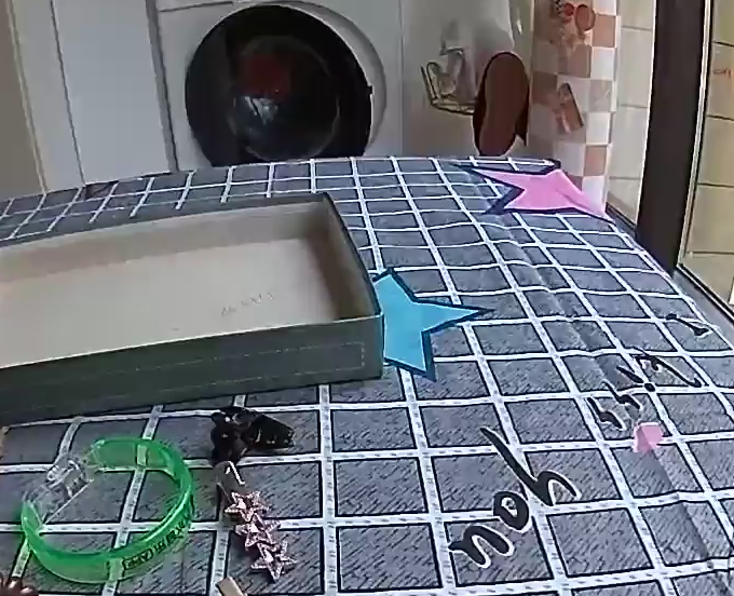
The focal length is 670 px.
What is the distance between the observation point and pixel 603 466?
0.918 ft

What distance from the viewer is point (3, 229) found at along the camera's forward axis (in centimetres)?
61.2

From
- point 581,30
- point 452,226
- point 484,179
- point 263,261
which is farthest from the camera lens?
point 581,30

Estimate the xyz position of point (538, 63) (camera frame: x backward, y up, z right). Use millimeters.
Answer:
(-1225, 471, 336)

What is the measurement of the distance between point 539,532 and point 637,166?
133.6 centimetres

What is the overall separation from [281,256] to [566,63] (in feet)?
3.014

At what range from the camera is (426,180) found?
65.5 centimetres

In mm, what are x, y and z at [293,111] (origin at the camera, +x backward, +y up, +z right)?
(-1521, 443, -164)

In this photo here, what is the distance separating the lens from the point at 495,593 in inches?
8.61

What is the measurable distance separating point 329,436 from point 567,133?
108.6cm

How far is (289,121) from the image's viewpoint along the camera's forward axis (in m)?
1.534

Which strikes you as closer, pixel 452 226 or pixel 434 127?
pixel 452 226

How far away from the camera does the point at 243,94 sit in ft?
5.040

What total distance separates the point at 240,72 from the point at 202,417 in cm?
135.7

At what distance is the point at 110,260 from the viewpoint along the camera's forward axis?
0.493 metres

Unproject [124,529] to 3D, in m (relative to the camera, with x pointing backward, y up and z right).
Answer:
(-0.249, -0.093, -0.100)

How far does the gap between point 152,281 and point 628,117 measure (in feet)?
3.976

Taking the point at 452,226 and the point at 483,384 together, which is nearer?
the point at 483,384

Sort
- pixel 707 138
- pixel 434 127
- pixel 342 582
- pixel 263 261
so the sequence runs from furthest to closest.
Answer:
pixel 434 127, pixel 707 138, pixel 263 261, pixel 342 582

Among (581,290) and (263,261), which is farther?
(263,261)

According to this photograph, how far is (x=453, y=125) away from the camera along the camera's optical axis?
168.6 centimetres

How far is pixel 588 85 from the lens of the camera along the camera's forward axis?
3.868ft

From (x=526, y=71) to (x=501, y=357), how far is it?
1.143 meters
